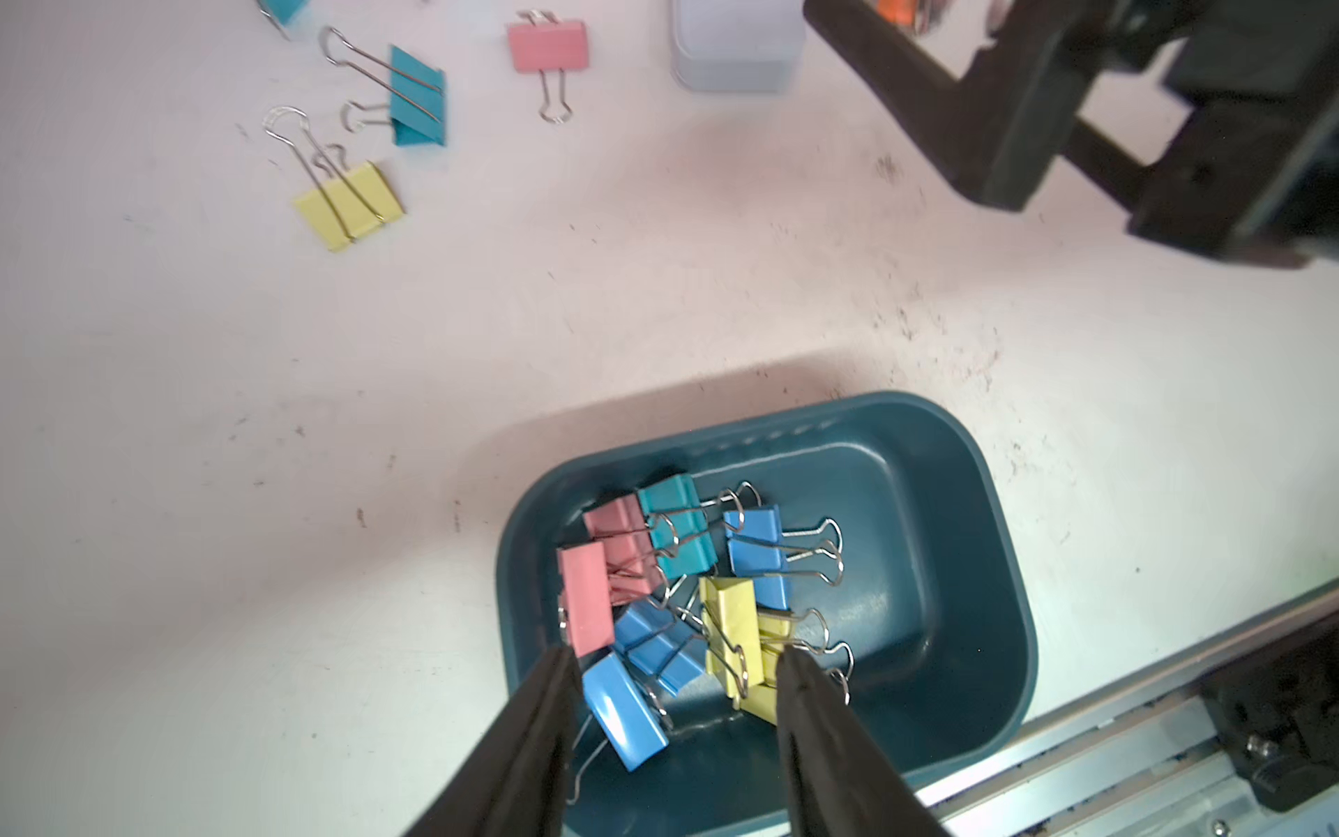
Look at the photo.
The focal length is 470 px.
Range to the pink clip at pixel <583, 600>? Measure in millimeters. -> 243 millimeters.
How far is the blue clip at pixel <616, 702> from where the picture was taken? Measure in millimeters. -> 235 millimeters.
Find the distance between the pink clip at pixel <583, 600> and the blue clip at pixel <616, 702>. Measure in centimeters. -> 4.9 centimeters.
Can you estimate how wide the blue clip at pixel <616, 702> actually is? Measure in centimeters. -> 2.5 centimeters.
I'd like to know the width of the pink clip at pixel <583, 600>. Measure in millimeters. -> 27 millimeters.
